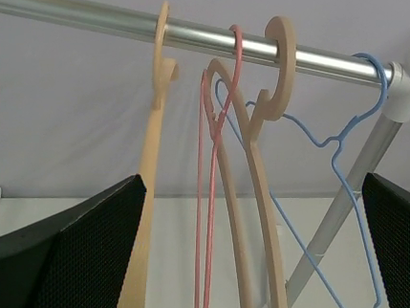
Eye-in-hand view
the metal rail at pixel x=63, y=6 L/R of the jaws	left
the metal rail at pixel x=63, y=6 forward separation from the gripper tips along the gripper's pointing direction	5.6 inches
